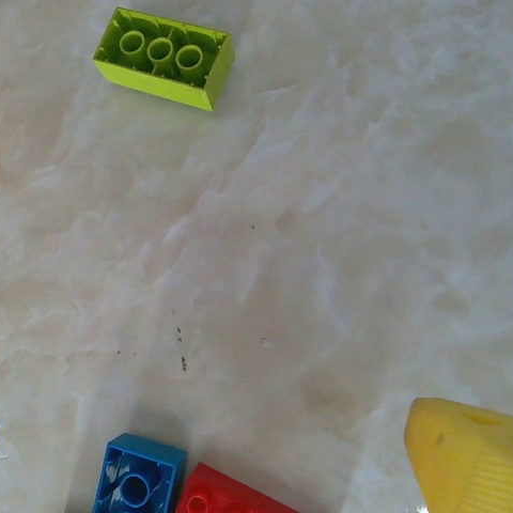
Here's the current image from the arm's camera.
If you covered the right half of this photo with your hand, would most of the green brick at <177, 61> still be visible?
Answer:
yes
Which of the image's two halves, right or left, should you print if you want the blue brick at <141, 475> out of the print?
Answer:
right
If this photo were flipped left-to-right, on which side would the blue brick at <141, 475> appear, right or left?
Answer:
right
